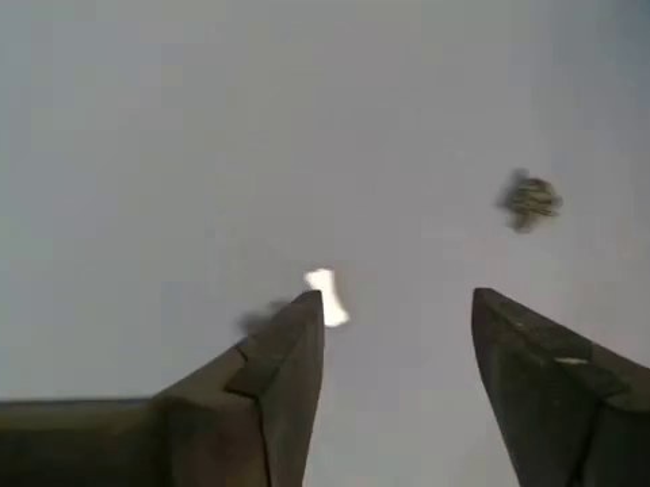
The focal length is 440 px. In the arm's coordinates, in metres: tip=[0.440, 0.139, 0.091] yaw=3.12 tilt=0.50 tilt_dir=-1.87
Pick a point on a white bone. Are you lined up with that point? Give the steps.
White bone: at (318, 277)
Going straight down, the gripper lands at: (349, 307)
Offset right in the picture: about -0.014 m
Offset up in the picture: about 0.014 m
Picture right, in the arm's axes = (cos(yaw), sin(yaw)) = (cos(3.12), sin(3.12)) = (-1.000, 0.022)
Picture up, in the arm's axes = (-sin(yaw), cos(yaw)) = (-0.022, -1.000)
Move = offset right * picture right + offset up * picture up = -0.014 * (-1.000, 0.022) + 0.014 * (-0.022, -1.000) = (0.014, -0.014) m
Target = tip + move = (0.440, 0.139) + (0.014, -0.014) = (0.454, 0.125) m
Length of the move = sqrt(0.014^2 + (-0.014)^2) = 0.01980 m
Lined up (within 0.02 m)? 0.01980 < 0.02, so yes
